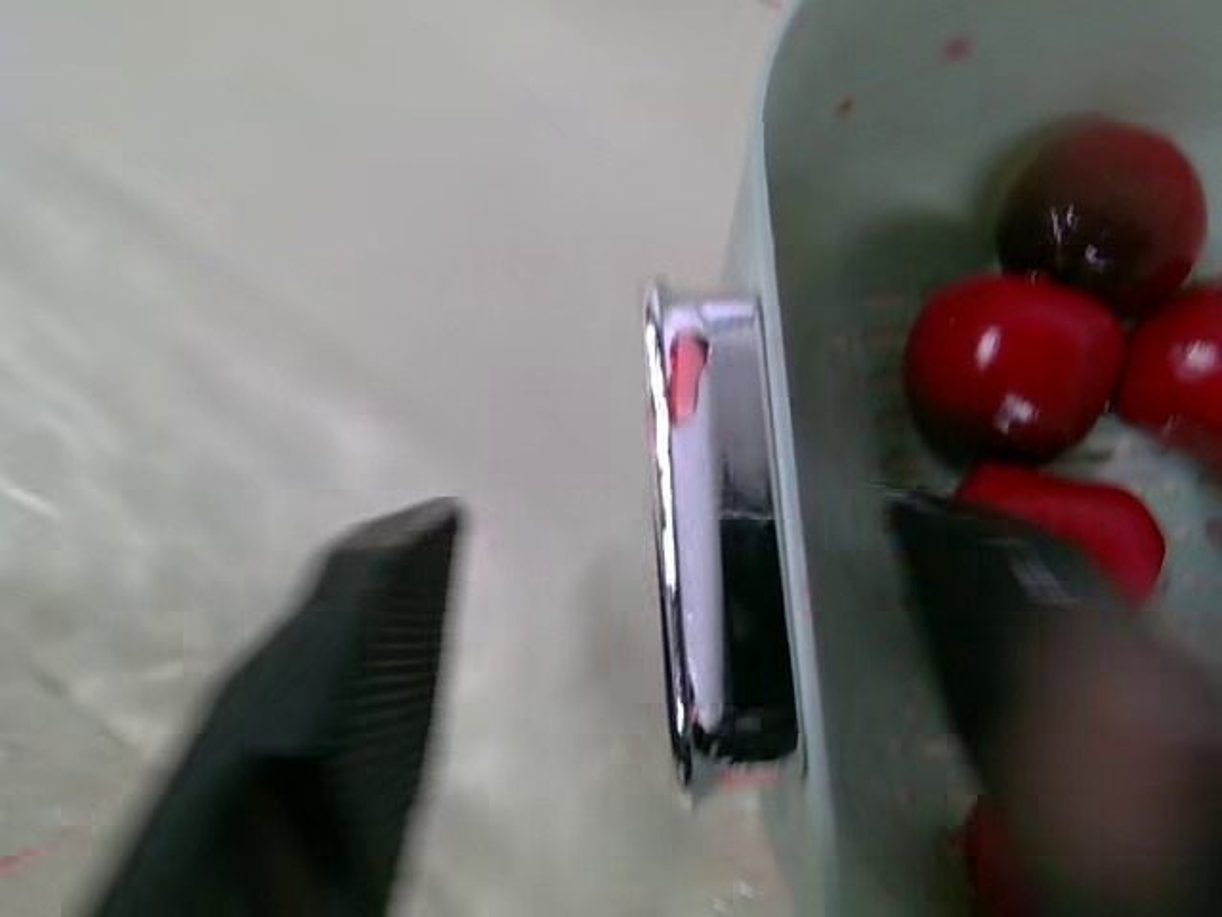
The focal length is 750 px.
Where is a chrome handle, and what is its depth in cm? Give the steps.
Pixel: (715, 572)
Edges: (700, 297), (737, 763)
Apparent size = √((737 - 700)² + (763 - 297)²) = 467 px
True size ≈ 4.9 cm
Distance from the camera = focal length × true size / apparent size = 750 × 4.9 / 467 = 7.9 cm
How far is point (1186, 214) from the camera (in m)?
0.114
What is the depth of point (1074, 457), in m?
0.128
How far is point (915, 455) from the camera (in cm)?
12.9
